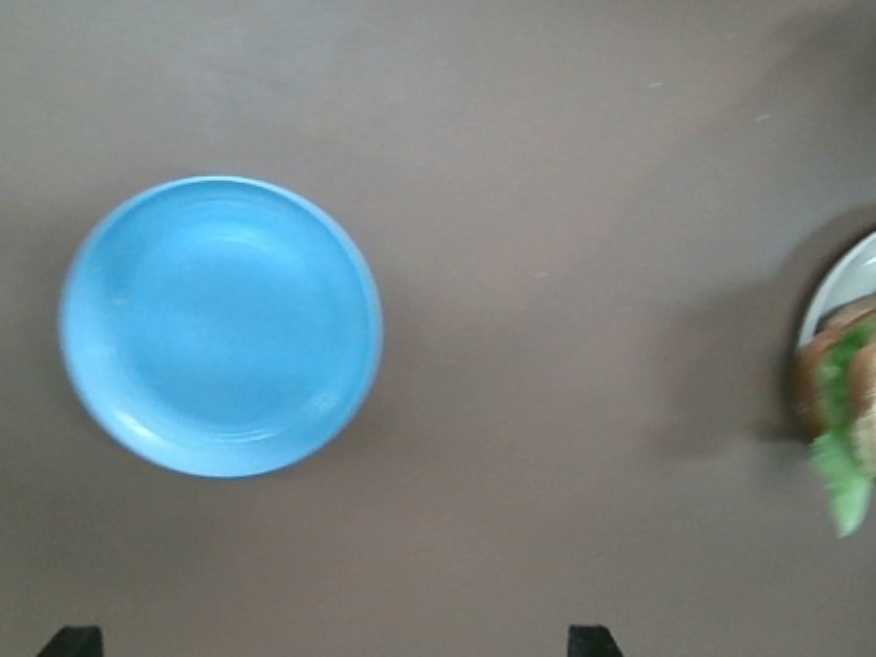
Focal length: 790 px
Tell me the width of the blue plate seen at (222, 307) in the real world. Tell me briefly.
Just about 20.2 cm.
